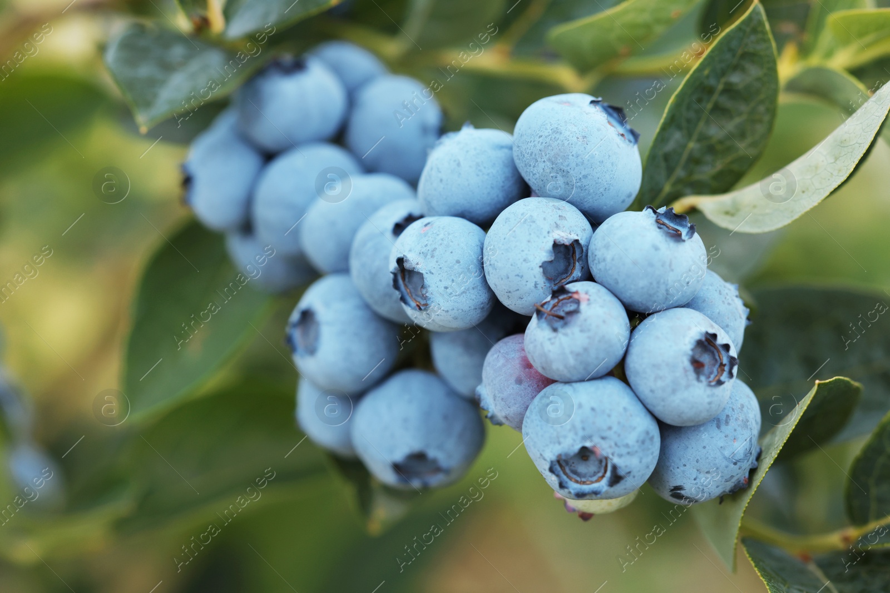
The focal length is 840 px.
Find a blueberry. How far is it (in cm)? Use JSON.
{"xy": [592, 439], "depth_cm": 9.5}
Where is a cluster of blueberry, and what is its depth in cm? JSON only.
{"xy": [483, 295], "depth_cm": 10.3}
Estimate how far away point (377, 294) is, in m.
0.12
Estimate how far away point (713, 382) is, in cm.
9.5
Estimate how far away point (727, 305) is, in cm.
10.3
